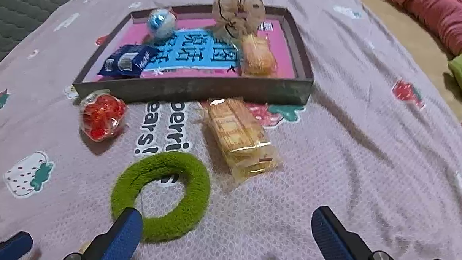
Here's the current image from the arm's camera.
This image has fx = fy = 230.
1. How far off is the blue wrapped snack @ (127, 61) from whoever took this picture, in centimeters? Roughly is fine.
28 cm.
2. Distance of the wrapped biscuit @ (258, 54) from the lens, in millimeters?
272 mm.
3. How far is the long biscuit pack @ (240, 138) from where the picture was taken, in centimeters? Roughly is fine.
19 cm.
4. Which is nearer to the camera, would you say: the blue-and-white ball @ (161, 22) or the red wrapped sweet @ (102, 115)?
The red wrapped sweet.
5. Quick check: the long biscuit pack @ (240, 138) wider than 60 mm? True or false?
False.
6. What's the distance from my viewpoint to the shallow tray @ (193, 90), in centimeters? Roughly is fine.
26 cm.
